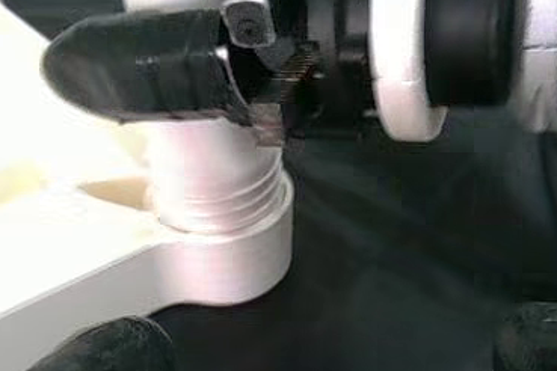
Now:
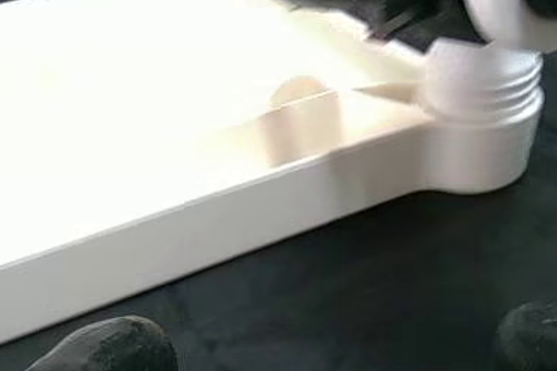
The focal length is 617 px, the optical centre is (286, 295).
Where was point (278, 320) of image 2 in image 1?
out of view
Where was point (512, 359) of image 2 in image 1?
on the gripper
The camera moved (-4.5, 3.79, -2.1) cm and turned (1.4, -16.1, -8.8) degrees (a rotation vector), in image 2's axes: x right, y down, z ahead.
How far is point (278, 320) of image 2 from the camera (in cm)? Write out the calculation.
Match in image 1: out of view, so can't triangulate
Estimated depth ≈ 22.6 cm
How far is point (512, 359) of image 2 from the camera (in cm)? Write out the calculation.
Match in image 1: it moves with the camera, so can't triangulate
Estimated depth ≈ 9.5 cm
